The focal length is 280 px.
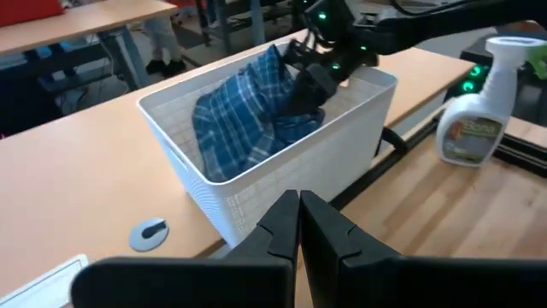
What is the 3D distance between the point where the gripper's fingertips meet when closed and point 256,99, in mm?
357

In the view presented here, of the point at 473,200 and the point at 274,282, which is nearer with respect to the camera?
the point at 274,282

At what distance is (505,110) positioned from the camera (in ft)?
1.675

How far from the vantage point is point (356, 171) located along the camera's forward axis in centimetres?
55.0

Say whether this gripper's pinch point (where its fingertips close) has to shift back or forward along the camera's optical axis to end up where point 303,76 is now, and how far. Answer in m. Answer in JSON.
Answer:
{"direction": "forward", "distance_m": 0.320}

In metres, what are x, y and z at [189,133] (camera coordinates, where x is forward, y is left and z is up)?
(0.569, 0.178, 0.046)

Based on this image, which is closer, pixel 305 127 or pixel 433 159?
pixel 305 127

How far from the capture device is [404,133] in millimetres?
703

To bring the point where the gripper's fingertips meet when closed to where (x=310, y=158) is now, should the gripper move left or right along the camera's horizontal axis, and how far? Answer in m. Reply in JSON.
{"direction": "right", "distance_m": 0.041}

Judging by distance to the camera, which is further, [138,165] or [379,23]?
[138,165]

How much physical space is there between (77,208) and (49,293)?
0.617 feet

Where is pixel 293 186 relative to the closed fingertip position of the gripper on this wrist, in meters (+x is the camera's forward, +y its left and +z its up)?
(0.303, -0.017, -0.026)

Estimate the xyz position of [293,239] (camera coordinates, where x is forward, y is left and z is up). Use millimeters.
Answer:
(67, -4, -20)

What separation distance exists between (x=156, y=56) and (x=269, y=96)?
10.158 feet

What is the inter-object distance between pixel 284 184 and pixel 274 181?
0.077ft

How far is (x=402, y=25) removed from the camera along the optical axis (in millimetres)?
403

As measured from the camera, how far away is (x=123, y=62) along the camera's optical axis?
2.306 metres

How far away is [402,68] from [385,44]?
608 millimetres

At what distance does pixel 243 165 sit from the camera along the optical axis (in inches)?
17.70

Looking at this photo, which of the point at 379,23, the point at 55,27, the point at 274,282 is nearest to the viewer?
the point at 274,282

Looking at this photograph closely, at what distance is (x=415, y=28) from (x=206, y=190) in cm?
37.9

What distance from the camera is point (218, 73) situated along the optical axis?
1.830ft

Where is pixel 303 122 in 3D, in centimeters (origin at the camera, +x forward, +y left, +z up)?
(46.5, -4.7, 5.6)

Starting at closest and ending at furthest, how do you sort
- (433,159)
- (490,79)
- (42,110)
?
(490,79), (433,159), (42,110)

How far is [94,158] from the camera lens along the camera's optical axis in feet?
2.377

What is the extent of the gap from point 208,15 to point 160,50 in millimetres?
827

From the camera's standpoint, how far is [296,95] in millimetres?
448
